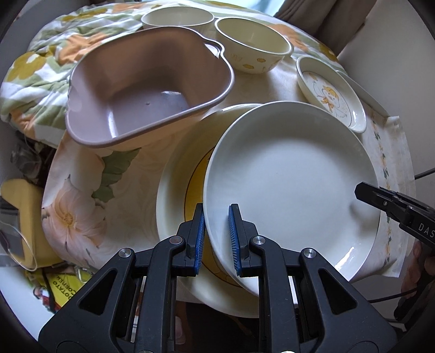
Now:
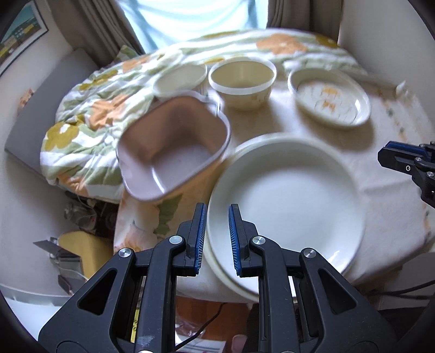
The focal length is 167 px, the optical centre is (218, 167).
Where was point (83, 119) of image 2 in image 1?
[54, 51]
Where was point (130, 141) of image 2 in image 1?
[92, 67]
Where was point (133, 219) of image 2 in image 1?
[69, 172]
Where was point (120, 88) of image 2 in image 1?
[103, 26]
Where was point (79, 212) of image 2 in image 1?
[25, 157]
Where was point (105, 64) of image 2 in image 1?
[97, 2]
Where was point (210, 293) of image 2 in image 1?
hidden
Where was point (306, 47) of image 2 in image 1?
[306, 48]
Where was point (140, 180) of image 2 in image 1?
[89, 119]
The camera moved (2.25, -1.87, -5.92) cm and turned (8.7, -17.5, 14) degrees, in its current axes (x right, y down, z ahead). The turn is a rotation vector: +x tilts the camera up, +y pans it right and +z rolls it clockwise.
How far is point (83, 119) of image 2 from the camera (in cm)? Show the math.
Same point in image 1: (54, 51)
Lens distortion: too large to triangulate
Depth by eye ~ 64.0 cm
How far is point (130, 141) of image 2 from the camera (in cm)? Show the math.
Same point in image 1: (92, 67)
Lens distortion: too large to triangulate
Depth by eye ~ 23.3 cm
